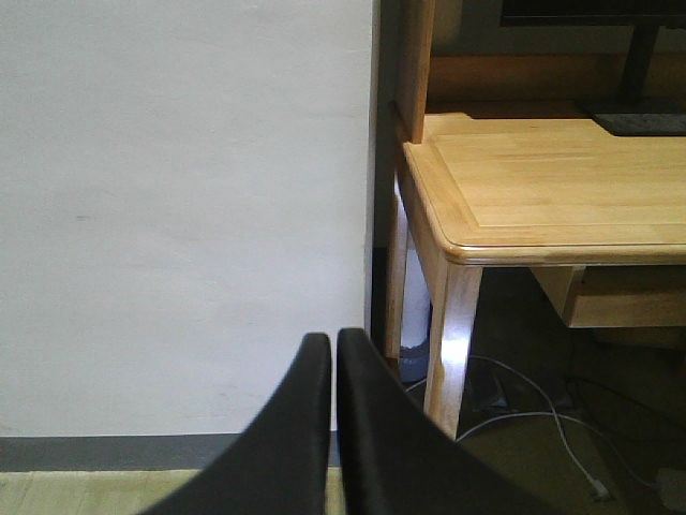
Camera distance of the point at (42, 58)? 714 millimetres
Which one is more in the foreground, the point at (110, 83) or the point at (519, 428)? the point at (110, 83)
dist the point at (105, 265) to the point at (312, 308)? 350 millimetres
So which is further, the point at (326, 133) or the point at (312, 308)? the point at (312, 308)
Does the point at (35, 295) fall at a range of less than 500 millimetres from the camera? no
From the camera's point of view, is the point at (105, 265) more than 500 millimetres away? yes
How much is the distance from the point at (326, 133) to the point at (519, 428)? 878 millimetres
